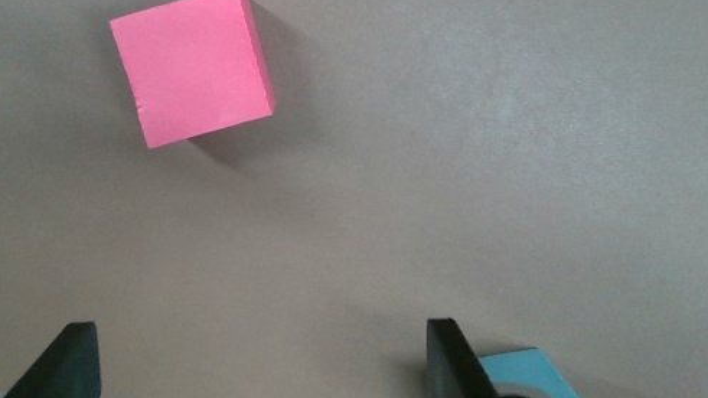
In the wrist-mounted camera's picture, how far above or below the tool's aim does the red cube at [192, 64] appear?
1. down 7.6 centimetres 2. up 7.6 centimetres
Answer: 2. up 7.6 centimetres
What direction, left or right, puts the gripper in line with the red cube at [192, 64]?
1. left 2. right
Answer: 1. left
What's the approach-axis offset to the red cube at [192, 64] from the fingertips?
1. 9.3 centimetres 2. 13.3 centimetres
Answer: 1. 9.3 centimetres
